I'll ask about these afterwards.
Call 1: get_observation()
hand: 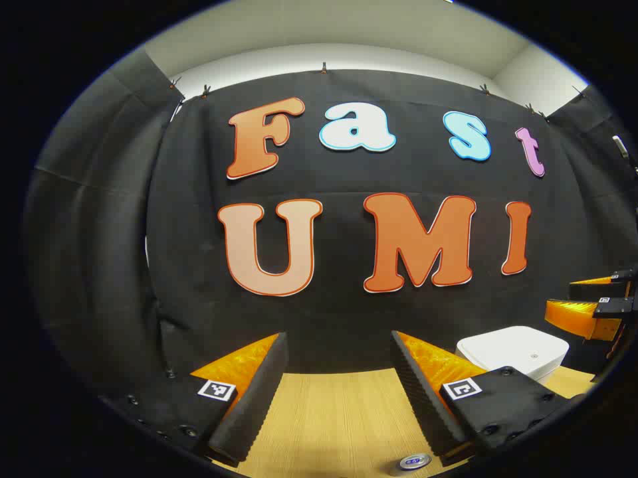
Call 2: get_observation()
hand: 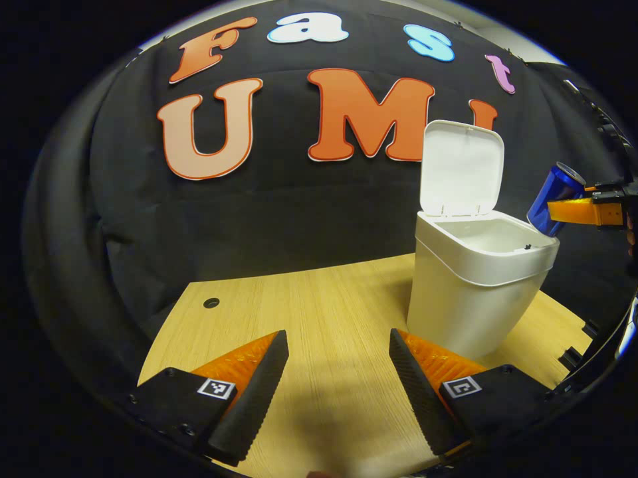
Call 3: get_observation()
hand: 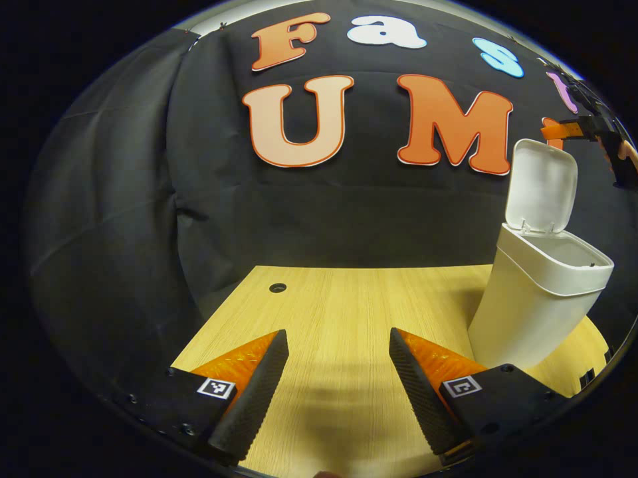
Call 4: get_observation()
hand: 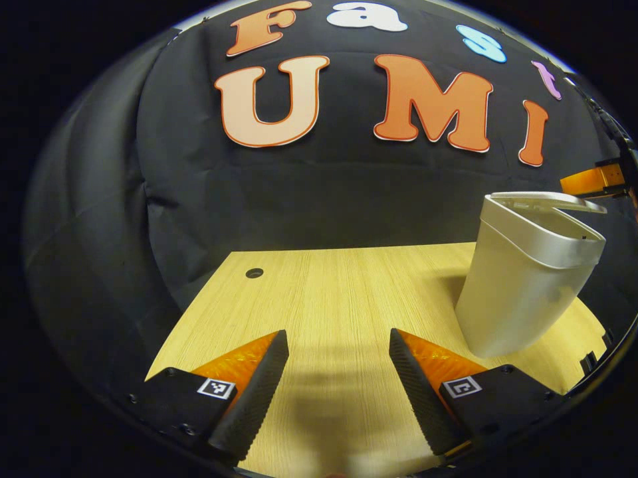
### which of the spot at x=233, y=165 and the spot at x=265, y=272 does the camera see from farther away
the spot at x=265, y=272

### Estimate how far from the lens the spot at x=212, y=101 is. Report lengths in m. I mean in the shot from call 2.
0.372 m

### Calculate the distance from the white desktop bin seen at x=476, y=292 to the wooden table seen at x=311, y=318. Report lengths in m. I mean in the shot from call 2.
0.387 m

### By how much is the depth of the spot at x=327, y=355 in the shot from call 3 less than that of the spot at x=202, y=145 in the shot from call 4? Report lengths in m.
0.083 m

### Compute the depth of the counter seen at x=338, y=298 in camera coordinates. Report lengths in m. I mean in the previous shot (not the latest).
0.557 m

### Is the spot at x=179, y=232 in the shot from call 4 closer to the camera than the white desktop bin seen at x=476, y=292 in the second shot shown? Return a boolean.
false

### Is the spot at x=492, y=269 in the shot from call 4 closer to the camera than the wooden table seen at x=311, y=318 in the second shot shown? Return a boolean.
true

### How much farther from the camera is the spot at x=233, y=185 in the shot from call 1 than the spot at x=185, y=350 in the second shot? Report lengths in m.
0.226 m

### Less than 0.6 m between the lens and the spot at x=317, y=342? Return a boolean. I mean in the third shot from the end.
true

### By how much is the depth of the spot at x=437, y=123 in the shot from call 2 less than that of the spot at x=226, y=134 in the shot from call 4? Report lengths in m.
0.184 m

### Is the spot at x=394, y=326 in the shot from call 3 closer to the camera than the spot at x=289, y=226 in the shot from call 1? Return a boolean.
true

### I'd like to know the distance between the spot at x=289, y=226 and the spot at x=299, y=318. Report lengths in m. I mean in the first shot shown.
0.293 m

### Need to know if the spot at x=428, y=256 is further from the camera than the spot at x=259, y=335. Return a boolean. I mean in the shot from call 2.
false

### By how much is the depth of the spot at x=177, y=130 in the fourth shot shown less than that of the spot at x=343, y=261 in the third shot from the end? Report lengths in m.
0.263 m

